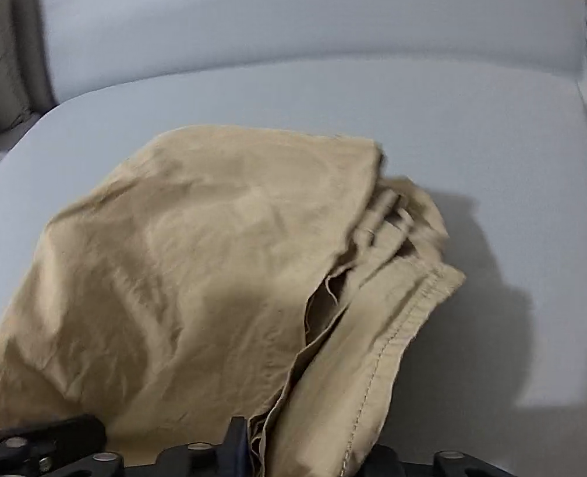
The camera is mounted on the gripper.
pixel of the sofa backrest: 302,2
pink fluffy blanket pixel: not found
